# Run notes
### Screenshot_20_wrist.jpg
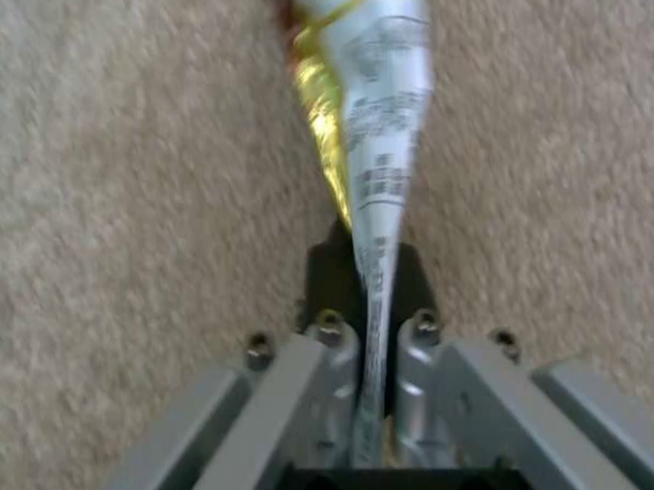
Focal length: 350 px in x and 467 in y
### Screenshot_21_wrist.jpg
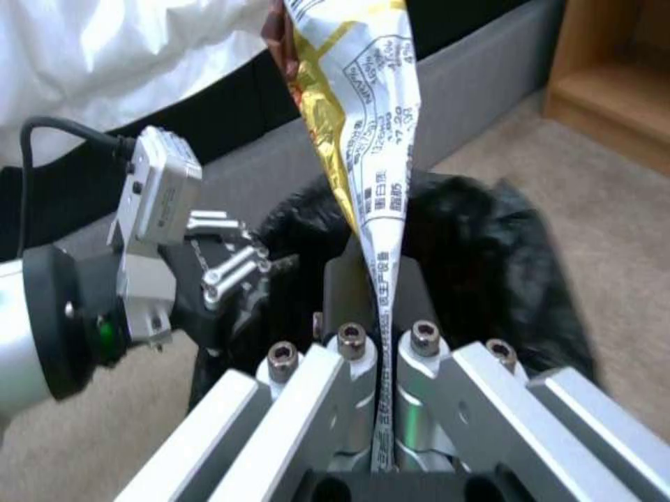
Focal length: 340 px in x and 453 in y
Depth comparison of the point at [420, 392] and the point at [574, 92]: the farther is the point at [574, 92].
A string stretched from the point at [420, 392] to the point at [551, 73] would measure 95.2 centimetres.
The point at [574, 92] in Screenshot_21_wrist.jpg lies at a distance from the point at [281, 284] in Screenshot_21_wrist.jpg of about 86.0 centimetres.
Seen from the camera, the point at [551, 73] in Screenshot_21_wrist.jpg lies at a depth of 81.6 centimetres.
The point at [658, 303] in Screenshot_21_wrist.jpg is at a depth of 53.4 centimetres.
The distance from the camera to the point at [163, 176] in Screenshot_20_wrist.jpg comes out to 12.2 centimetres.
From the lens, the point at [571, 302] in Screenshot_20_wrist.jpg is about 11.5 centimetres away.
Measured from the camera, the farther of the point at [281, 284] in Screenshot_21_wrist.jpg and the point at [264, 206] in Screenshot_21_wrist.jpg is the point at [264, 206] in Screenshot_21_wrist.jpg.
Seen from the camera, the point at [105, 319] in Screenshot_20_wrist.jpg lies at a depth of 11.9 centimetres.
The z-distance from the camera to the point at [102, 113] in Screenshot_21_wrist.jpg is 42.8 centimetres.
